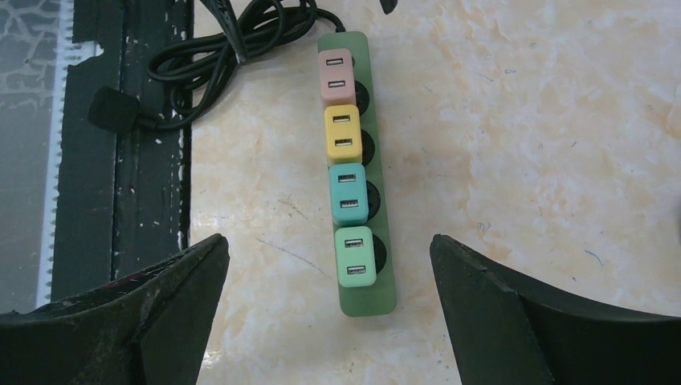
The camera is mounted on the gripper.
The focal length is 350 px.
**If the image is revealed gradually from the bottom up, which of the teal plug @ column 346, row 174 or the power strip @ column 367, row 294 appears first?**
the power strip

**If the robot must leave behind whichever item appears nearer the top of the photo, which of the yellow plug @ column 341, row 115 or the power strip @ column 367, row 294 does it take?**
the power strip

